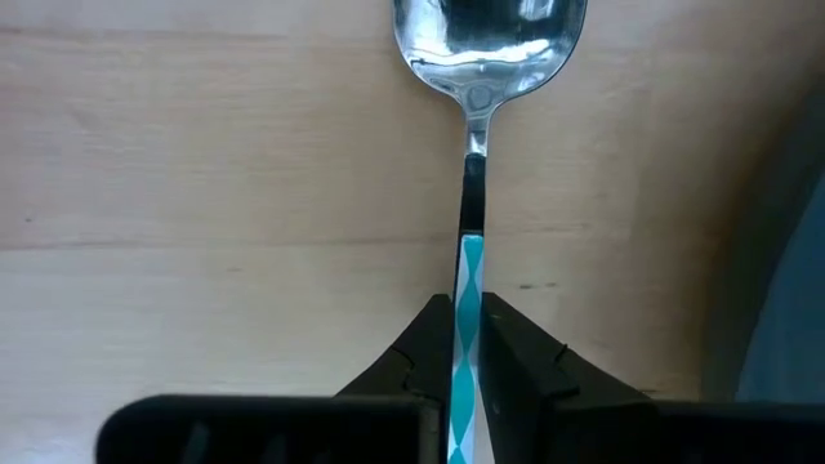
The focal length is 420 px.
distance camera to the shiny metal spoon:
9.1 centimeters
sideways offset of the shiny metal spoon from fingertips:
0.5 centimeters to the right
Gripper-view vertical move to the shiny metal spoon:
up
